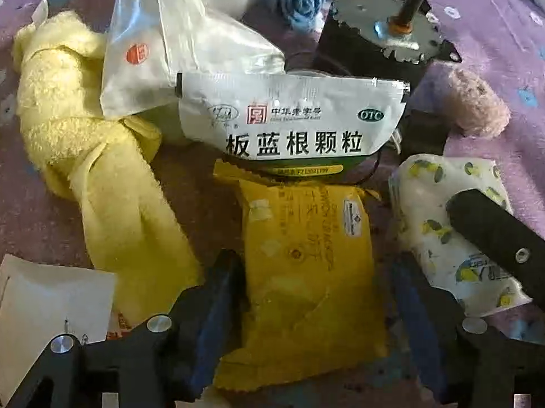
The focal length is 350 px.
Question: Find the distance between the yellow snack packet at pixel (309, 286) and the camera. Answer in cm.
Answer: 10.6cm

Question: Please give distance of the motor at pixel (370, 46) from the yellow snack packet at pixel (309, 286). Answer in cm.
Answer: 9.6cm

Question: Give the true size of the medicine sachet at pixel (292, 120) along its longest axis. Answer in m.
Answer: 0.079m

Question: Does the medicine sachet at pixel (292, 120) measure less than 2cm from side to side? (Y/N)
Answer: N

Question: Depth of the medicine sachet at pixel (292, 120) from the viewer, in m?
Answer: 0.117m

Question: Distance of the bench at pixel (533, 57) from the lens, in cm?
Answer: 27.5cm

